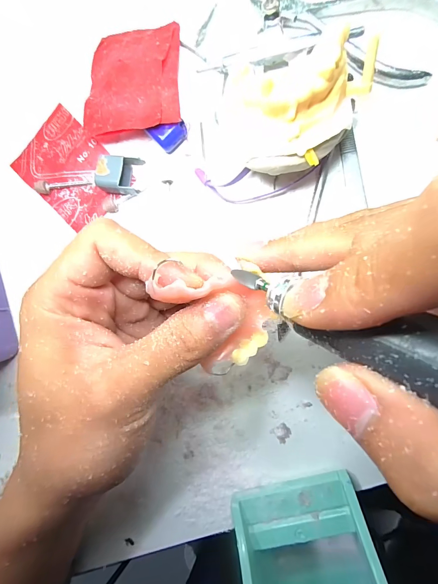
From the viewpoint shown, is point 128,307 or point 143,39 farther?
point 143,39

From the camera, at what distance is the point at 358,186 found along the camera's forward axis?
198mm

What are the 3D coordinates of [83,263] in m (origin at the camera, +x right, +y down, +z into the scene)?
(-0.051, -0.011, 0.112)

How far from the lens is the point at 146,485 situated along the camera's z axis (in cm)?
21.3

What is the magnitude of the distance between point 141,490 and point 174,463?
0.033 metres

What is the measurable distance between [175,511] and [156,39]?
32.6 centimetres

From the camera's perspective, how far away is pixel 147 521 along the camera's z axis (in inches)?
8.41

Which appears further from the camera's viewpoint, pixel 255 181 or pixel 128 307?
pixel 255 181

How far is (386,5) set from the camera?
18.9cm

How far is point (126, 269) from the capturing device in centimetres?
11.4

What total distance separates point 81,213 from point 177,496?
0.701 feet

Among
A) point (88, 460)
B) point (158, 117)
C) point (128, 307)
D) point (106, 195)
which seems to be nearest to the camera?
point (88, 460)

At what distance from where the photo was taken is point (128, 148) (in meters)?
0.216

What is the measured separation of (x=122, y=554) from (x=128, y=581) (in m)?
0.543

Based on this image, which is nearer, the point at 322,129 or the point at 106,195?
the point at 322,129

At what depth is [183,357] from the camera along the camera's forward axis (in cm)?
11.3

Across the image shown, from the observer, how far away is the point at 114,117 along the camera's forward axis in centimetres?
19.7

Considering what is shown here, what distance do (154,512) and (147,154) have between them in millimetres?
255

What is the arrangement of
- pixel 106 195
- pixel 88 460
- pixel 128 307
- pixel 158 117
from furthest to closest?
pixel 106 195 → pixel 158 117 → pixel 128 307 → pixel 88 460

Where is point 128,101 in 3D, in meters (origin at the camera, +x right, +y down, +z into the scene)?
(-0.060, -0.125, 0.198)

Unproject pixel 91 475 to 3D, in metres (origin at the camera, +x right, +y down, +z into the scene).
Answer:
(-0.044, 0.064, 0.104)

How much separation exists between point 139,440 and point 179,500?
0.435 ft

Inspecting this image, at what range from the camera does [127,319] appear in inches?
5.64
